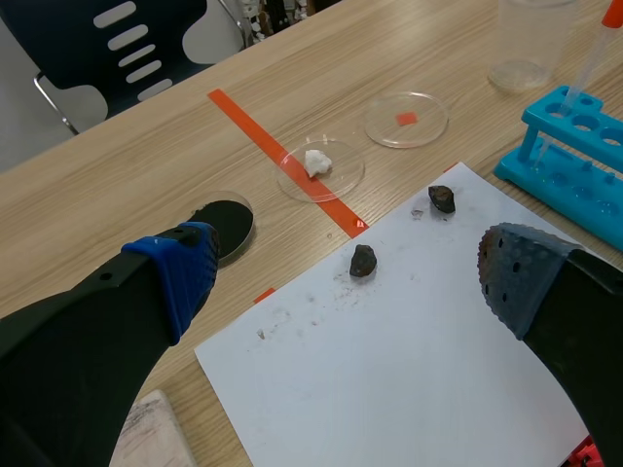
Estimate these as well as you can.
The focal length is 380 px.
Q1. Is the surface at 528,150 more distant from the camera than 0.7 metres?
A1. no

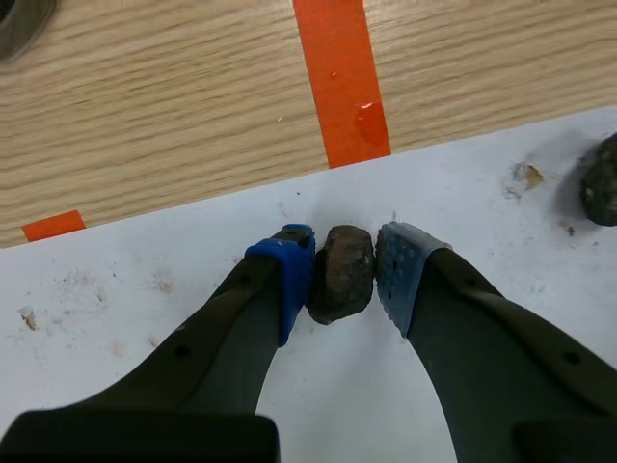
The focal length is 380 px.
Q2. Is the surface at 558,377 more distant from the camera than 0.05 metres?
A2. yes

